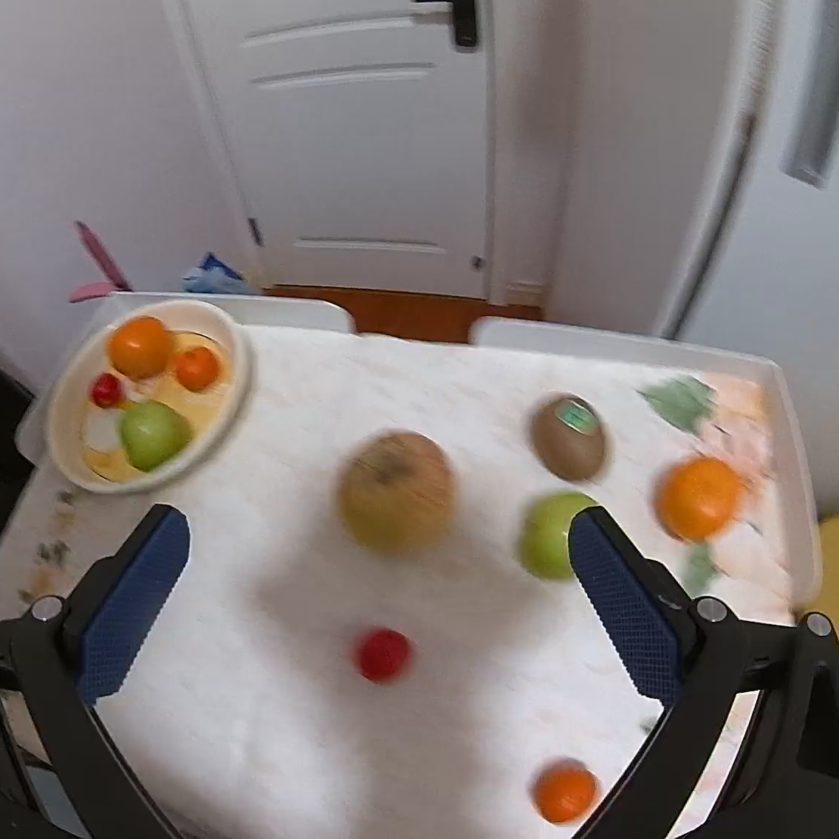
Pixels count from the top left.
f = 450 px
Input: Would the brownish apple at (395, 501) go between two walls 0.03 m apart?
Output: no
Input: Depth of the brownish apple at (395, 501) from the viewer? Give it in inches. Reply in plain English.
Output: The estimated depth of the brownish apple at (395, 501) from the camera is 9 in.
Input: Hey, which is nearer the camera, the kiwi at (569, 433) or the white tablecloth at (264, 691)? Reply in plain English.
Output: Depth-wise, of the kiwi at (569, 433) and the white tablecloth at (264, 691), the nearer is the white tablecloth.
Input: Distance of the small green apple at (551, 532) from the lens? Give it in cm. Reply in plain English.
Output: The range from the camera to the small green apple at (551, 532) is 22 cm.
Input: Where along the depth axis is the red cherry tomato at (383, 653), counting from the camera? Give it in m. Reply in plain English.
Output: In this image, the depth of the red cherry tomato at (383, 653) is roughly 0.21 m.
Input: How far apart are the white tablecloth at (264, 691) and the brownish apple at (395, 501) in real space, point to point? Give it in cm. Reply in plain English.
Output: The actual distance between the white tablecloth at (264, 691) and the brownish apple at (395, 501) is close to 14 cm.
